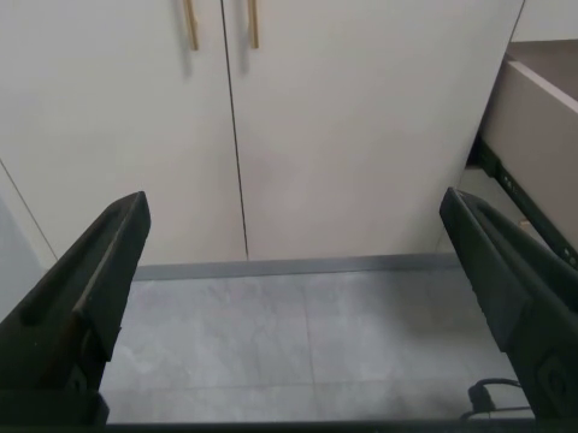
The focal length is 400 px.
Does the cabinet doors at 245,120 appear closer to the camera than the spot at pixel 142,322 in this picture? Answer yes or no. yes
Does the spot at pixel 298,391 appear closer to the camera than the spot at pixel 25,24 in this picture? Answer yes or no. no
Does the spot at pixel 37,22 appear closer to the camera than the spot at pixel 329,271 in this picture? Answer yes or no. yes
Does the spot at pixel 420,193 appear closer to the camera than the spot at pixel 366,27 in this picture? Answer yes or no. no
